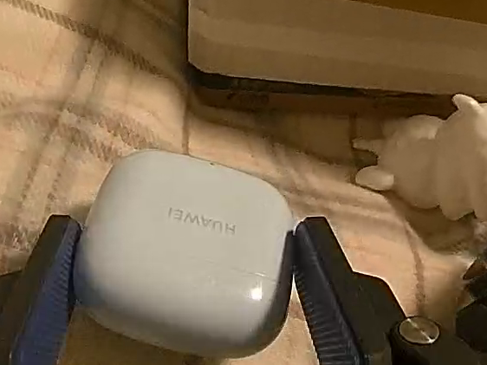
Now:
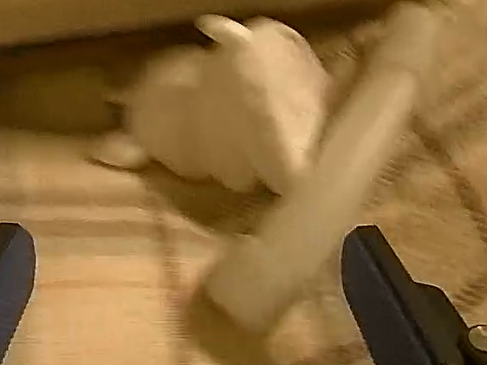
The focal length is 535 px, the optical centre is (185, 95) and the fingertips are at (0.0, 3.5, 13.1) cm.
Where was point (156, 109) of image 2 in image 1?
[406, 152]
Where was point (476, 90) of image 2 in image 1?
out of view
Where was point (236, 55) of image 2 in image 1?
[474, 120]
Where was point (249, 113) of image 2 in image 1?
[479, 160]
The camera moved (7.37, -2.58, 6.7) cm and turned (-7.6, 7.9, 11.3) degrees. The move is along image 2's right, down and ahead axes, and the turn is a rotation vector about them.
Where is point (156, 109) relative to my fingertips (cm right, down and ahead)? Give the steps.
Match in image 1: (406, 152)
Lens distortion: too large to triangulate
Depth ≈ 16.5 cm
Right of the camera = (x − centre x) × depth / focal length = (156 − 185) × 16.5 / 535 = -0.9 cm
Down from the camera = (y − centre y) × depth / focal length = (109 − 95) × 16.5 / 535 = 0.4 cm
Offset = (right, down, depth) − fingertips = (-0.9, 0.4, 16.5) − (0.0, 3.5, 13.1) = (-0.9, -3.1, 3.4) cm
Would the fingertips close on that exact spot? no
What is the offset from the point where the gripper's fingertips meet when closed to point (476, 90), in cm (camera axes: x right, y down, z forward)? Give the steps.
Match in image 1: out of view, so can't triangulate
Depth ≈ 14.9 cm
Right of the camera ≈ 9.1 cm
Down from the camera ≈ -0.1 cm
Offset = (right, down, depth) − fingertips = (9.1, -0.1, 14.9) − (0.0, 3.5, 13.1) = (9.1, -3.6, 1.8) cm
Would the fingertips close on that exact spot? no
